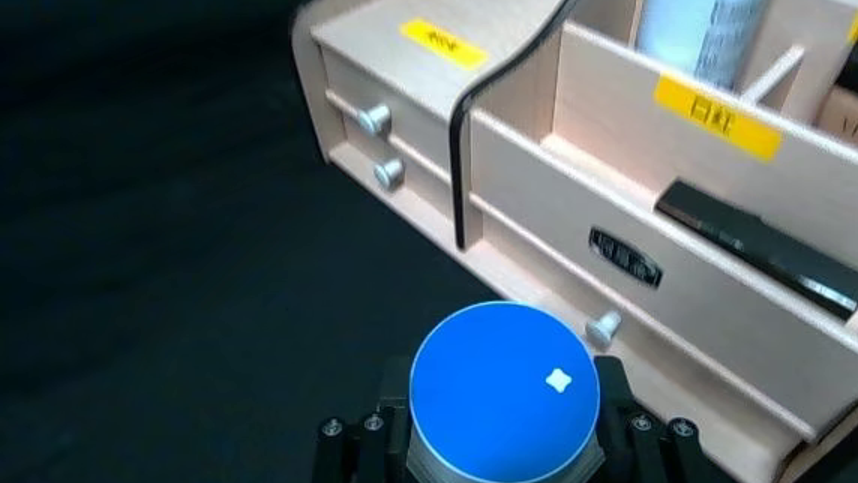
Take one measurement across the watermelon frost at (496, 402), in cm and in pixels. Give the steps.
Actual span ≈ 4.7 cm
Edges: (409, 406), (601, 398)
Apparent span = sqrt((601 - 409)^2 + (406 - 398)^2) = 192 px
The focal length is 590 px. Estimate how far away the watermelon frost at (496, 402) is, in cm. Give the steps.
Distance from the camera = focal length * actual span / apparent span = 590 * 4.7 / 192 = 14.4 cm
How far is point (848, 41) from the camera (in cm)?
22.7
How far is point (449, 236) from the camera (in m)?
0.297
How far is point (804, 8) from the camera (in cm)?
23.2
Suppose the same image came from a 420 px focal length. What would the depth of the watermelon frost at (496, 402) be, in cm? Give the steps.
Distance from the camera = focal length * actual span / apparent span = 420 * 4.7 / 192 = 10.3 cm
